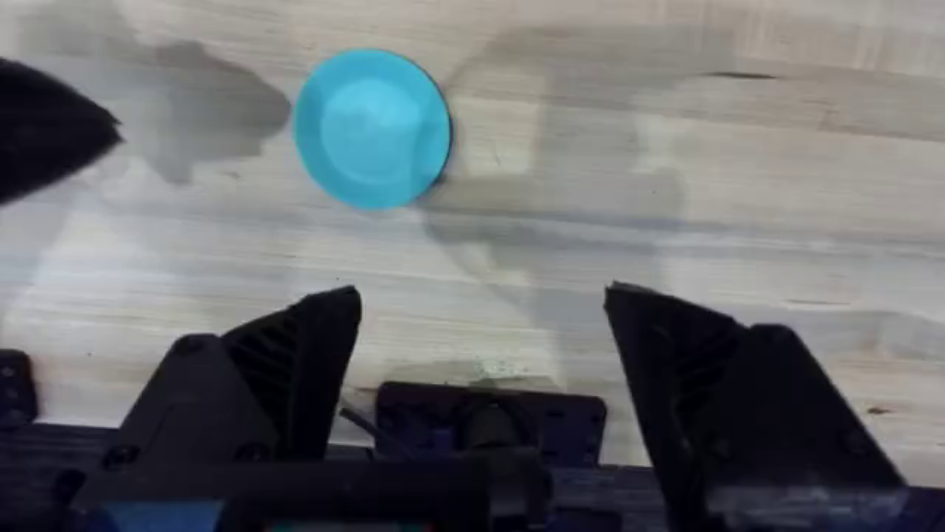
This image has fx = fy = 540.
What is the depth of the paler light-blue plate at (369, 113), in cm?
38.8
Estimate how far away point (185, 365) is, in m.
0.136
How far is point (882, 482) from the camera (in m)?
0.101
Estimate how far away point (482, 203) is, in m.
0.421
